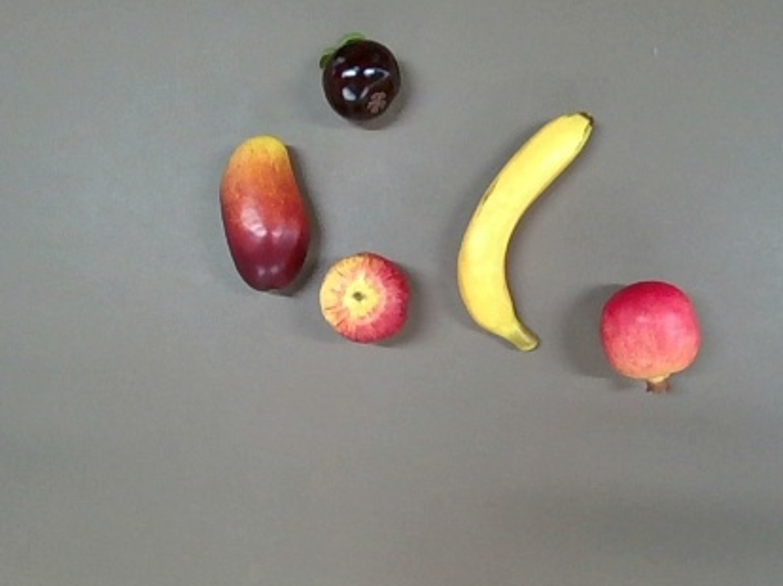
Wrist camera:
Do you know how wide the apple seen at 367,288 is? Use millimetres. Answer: Roughly 69 mm.
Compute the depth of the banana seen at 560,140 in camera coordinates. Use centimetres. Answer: Roughly 56.7 cm.
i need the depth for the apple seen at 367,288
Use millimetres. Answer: Roughly 565 mm.
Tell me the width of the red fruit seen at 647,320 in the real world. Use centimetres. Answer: Roughly 7.7 cm.
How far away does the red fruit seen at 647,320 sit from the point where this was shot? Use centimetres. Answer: Roughly 54.6 cm.
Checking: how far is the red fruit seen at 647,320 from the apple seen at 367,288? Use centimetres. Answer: Roughly 21.3 cm.
